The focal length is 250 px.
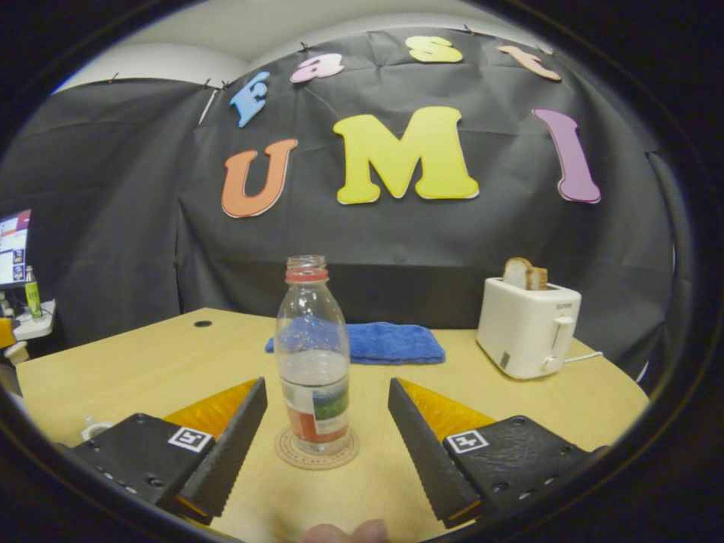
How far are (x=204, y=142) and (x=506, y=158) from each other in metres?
1.01

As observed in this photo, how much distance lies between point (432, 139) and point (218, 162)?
721 mm

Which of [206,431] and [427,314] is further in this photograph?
[427,314]

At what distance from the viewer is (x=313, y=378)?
15.7 centimetres

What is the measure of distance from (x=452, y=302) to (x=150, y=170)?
1.21 m

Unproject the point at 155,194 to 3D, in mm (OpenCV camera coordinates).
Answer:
(-760, -370, 661)

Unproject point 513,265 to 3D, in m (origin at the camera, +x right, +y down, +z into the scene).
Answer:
(0.299, -0.022, 0.423)

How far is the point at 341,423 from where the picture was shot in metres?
0.17

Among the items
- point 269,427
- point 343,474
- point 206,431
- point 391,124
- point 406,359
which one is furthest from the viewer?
point 391,124

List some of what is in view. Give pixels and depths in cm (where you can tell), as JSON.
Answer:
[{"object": "clear plastic water bottle", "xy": [313, 362]}, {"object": "round coaster", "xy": [316, 451], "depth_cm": 17.1}]

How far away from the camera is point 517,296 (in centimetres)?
35.0

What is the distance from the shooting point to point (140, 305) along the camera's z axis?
646 millimetres

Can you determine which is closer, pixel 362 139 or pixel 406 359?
pixel 406 359

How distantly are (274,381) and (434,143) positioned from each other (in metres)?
0.68

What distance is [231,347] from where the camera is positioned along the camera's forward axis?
1.399 feet

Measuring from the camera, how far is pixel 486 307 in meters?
0.48

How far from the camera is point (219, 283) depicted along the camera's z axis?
732mm

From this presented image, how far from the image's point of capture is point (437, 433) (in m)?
0.08
